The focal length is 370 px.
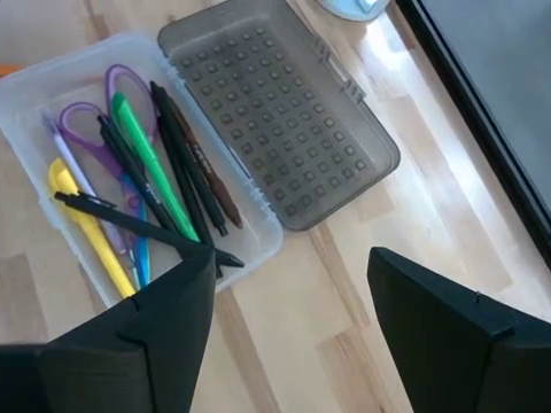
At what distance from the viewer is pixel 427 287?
80 millimetres

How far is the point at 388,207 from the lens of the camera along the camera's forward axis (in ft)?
1.192

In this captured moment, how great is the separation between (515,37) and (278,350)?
2.427 metres

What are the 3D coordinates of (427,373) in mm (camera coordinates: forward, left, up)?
(79, -32, -35)

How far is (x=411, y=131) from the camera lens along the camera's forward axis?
40.2cm

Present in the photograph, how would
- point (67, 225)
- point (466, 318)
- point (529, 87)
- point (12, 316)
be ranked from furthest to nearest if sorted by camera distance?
point (529, 87)
point (67, 225)
point (12, 316)
point (466, 318)

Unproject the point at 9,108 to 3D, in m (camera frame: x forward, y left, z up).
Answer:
(0.293, 0.214, 0.079)

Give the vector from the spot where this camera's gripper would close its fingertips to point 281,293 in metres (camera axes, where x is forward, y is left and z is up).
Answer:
(0.199, 0.003, -0.053)

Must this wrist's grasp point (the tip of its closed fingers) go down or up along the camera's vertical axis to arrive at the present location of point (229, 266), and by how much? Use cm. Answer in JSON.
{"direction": "down", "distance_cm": 3.0}

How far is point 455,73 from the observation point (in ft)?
1.399

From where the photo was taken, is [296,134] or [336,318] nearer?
[336,318]

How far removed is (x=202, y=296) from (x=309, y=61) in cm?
35.3

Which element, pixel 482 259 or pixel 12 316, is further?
pixel 482 259

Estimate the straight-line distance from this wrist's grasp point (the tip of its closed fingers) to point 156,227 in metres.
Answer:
0.196

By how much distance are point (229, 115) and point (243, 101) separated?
2.2 centimetres

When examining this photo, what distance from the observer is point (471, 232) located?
381 millimetres

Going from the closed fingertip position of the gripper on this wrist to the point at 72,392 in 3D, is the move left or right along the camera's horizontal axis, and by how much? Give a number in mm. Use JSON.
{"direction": "left", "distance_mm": 28}

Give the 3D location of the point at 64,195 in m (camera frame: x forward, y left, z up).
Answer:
(0.271, 0.155, 0.008)

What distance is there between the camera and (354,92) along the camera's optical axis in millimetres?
391

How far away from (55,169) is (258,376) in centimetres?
21.9

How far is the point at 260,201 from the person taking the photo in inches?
12.78

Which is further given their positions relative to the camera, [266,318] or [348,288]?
[348,288]

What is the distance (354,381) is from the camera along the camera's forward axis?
0.302 m

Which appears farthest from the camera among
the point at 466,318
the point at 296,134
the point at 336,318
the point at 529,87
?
the point at 529,87

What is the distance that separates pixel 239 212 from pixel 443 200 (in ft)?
0.699

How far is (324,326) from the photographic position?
0.310m

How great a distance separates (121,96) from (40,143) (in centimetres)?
7.4
